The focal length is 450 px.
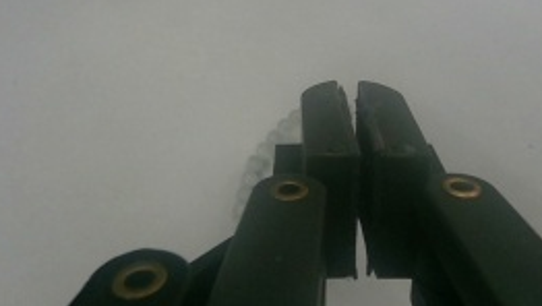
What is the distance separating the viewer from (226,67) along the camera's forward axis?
0.609ft

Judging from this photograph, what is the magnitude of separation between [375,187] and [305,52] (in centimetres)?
11.5

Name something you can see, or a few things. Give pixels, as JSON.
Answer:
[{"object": "clear beaded ring", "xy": [263, 154]}]

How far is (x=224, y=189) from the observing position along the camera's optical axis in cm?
16.2

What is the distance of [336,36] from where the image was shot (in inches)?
7.29

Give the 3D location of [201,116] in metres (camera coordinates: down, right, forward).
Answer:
(-0.014, -0.026, 0.177)

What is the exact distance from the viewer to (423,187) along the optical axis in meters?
0.074

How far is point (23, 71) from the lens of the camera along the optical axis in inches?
7.93

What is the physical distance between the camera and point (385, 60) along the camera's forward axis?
17.6cm

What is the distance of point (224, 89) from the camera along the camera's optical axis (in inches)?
7.12

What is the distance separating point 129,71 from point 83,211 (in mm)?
61

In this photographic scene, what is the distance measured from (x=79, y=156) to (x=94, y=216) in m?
0.026

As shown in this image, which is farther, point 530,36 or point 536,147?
point 530,36

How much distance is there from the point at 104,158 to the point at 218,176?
45 millimetres

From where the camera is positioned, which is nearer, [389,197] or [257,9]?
[389,197]

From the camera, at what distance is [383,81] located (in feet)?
0.564

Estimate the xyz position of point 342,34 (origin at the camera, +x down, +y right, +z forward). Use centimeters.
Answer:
(-5.0, 3.0, 18.5)

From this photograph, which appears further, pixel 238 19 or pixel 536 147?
pixel 238 19
